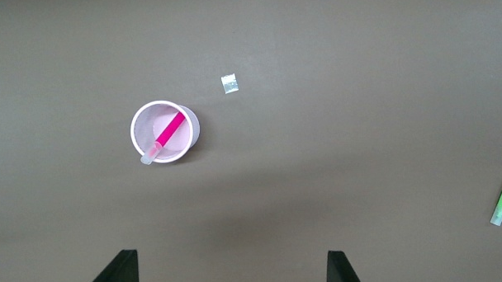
Operator: Report the horizontal and vertical correction that brings the gripper in line with the pink marker. Use cm.
Robot: Shift 12.6 cm to the left and 3.4 cm up.
Operator: How far forward, along the gripper's axis, is the pink marker from the tips of the jaws (cm)?
Robot: That'd be 32.6 cm.
